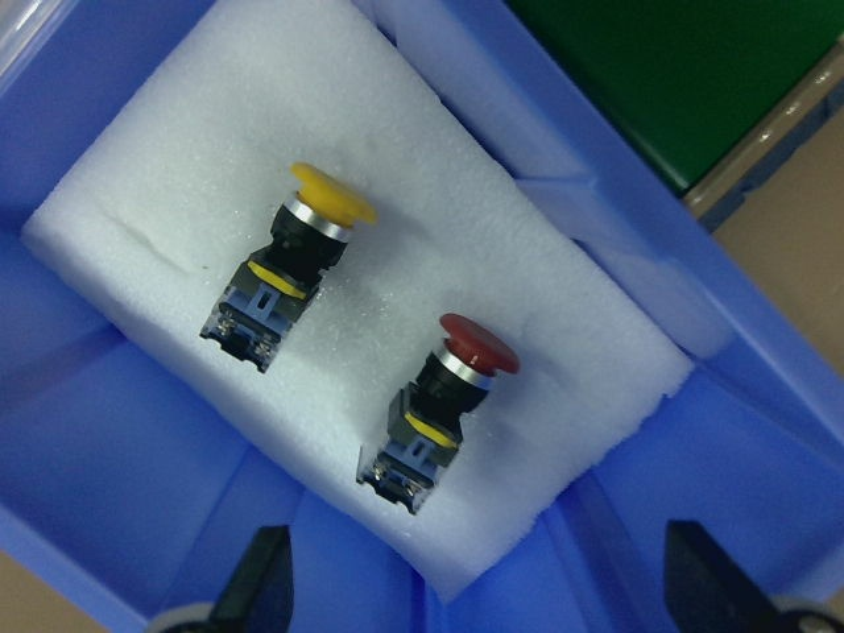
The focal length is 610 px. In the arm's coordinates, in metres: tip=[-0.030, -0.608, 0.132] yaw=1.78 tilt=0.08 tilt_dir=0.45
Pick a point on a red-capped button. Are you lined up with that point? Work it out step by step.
Red-capped button: pixel (472, 343)
Where the gripper would land: (452, 415)
Error right in the image: about 0.008 m
Error up in the image: about 0.030 m
Image right, in the arm's axes = (cos(yaw), sin(yaw)) = (cos(1.78), sin(1.78)) = (-0.208, 0.978)
Image up, in the arm's axes = (-sin(yaw), cos(yaw)) = (-0.978, -0.208)
Move = error right * image right + error up * image up = 0.008 * (-0.208, 0.978) + 0.030 * (-0.978, -0.208) = (-0.031, 0.002) m
Goal = tip + move = (-0.030, -0.608) + (-0.031, 0.002) = (-0.061, -0.606) m
Length of the move = sqrt((-0.031)^2 + 0.002^2) = 0.031 m
Lined up (within 0.02 m)? 0.031 >= 0.02, so no
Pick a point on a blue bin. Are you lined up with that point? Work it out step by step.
Blue bin: pixel (136, 497)
Where the gripper would land: (452, 415)
Error right in the image: about -0.113 m
Error up in the image: about -0.013 m
Image right, in the arm's axes = (cos(yaw), sin(yaw)) = (cos(1.78), sin(1.78)) = (-0.208, 0.978)
Image up, in the arm's axes = (-sin(yaw), cos(yaw)) = (-0.978, -0.208)
Move = error right * image right + error up * image up = -0.113 * (-0.208, 0.978) + (-0.013) * (-0.978, -0.208) = (0.036, -0.108) m
Goal = tip + move = (-0.030, -0.608) + (0.036, -0.108) = (0.006, -0.716) m
Length of the move = sqrt(0.036^2 + (-0.108)^2) = 0.114 m
Lined up (within 0.02 m)? 0.114 >= 0.02, so no
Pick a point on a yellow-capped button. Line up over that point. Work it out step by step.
Yellow-capped button: pixel (332, 198)
Where the gripper would land: (452, 415)
Error right in the image: about -0.045 m
Error up in the image: about 0.088 m
Image right, in the arm's axes = (cos(yaw), sin(yaw)) = (cos(1.78), sin(1.78)) = (-0.208, 0.978)
Image up, in the arm's axes = (-sin(yaw), cos(yaw)) = (-0.978, -0.208)
Move = error right * image right + error up * image up = -0.045 * (-0.208, 0.978) + 0.088 * (-0.978, -0.208) = (-0.077, -0.062) m
Goal = tip + move = (-0.030, -0.608) + (-0.077, -0.062) = (-0.107, -0.670) m
Length of the move = sqrt((-0.077)^2 + (-0.062)^2) = 0.099 m
Lined up before moving (within 0.02 m)? 0.099 >= 0.02, so no
